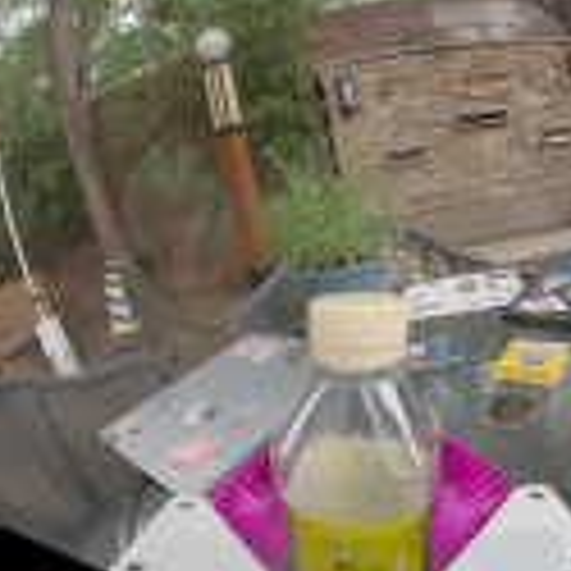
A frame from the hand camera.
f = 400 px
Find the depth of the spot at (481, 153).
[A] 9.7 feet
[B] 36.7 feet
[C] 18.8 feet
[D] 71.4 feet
[A]

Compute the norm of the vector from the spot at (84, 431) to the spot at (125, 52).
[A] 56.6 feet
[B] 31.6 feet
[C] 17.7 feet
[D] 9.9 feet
[D]

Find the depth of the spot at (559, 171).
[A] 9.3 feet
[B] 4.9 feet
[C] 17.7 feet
[A]

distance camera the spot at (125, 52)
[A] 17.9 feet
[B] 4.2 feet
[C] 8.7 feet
[C]

